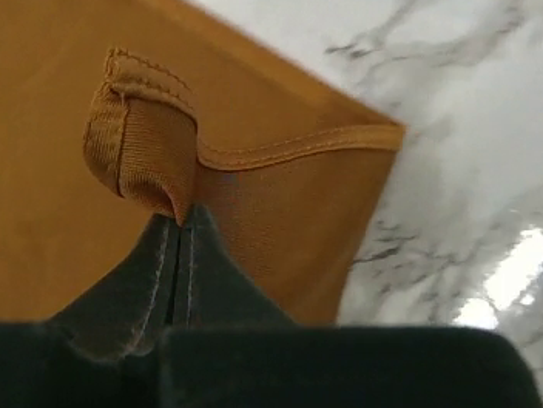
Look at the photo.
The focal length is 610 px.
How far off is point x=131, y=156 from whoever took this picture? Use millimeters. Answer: 116 millimeters.
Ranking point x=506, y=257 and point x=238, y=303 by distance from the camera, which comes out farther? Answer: Point x=506, y=257.
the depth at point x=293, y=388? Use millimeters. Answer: 33 millimeters.
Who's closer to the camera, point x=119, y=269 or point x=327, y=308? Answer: Point x=119, y=269.
